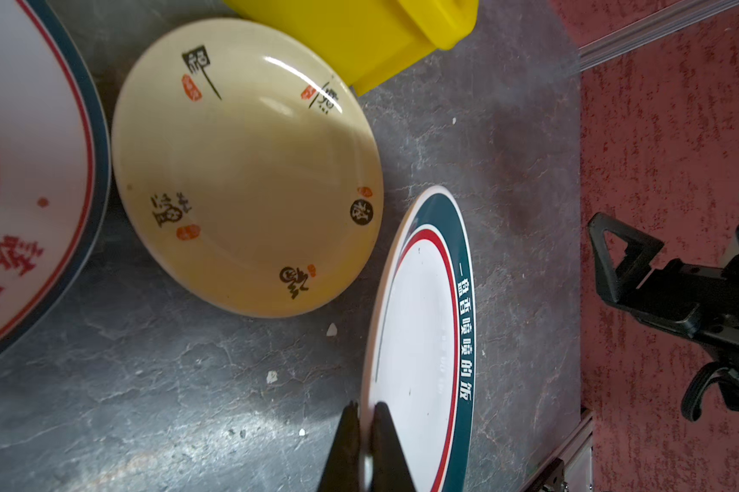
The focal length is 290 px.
- Grasp planning: width of the cream plate at pixel 246,157?
- Approx. 14.9 cm.
- How far do you reckon the cream plate at pixel 246,157 is from the yellow bin at pixel 372,38?
- Approx. 9.4 cm.
- Need depth of the cream plate at pixel 246,157 from the camera.
- Approx. 16.8 cm.
